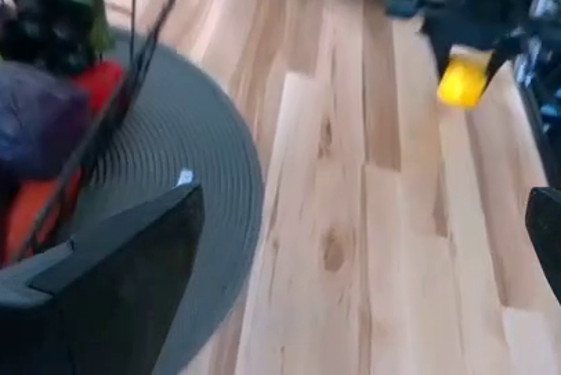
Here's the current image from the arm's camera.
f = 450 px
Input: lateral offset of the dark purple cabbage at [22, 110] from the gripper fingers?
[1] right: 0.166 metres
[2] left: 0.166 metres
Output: [2]
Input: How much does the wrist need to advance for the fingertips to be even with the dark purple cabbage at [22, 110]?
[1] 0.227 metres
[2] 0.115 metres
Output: [2]
